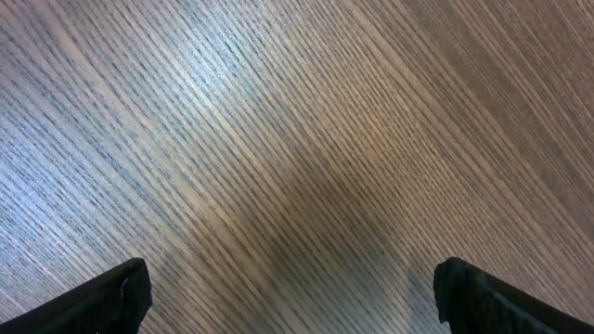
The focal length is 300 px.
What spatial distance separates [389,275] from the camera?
0.128 meters

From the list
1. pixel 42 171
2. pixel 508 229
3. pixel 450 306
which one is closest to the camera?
pixel 450 306

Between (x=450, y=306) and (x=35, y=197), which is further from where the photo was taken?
(x=35, y=197)

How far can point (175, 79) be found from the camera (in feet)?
0.375

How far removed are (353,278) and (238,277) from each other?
0.155ft

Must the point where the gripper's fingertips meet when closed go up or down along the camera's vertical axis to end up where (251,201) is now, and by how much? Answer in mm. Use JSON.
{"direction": "up", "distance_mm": 20}

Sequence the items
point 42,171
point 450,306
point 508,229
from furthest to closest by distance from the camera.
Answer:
point 508,229, point 42,171, point 450,306

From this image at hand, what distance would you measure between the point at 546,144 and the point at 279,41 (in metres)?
0.125

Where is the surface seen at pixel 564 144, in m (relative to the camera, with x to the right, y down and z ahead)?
(0.119, -0.011, 0.133)

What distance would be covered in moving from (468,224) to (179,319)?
12.7 cm

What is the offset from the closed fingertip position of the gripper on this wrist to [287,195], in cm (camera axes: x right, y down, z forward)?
(-0.4, -2.3, 2.6)

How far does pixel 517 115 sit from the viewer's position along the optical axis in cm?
13.0

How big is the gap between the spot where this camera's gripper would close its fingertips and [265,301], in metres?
0.037

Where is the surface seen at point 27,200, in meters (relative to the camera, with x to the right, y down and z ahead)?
(-0.101, 0.012, 0.111)

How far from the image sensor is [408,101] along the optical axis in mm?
124

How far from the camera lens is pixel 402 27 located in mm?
122

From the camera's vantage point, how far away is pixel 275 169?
12.0 centimetres

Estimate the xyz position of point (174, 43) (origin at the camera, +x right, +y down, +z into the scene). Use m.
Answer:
(-0.047, -0.047, 0.113)

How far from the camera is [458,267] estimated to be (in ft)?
0.286

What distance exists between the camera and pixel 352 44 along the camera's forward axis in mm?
121

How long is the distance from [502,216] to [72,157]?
178 millimetres

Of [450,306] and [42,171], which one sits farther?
[42,171]

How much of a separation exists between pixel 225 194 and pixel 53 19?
0.089 m

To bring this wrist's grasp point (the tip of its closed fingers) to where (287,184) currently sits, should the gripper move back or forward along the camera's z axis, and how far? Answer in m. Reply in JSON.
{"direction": "forward", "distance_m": 0.026}

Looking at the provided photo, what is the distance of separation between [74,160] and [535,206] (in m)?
0.192

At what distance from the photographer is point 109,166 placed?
0.113m
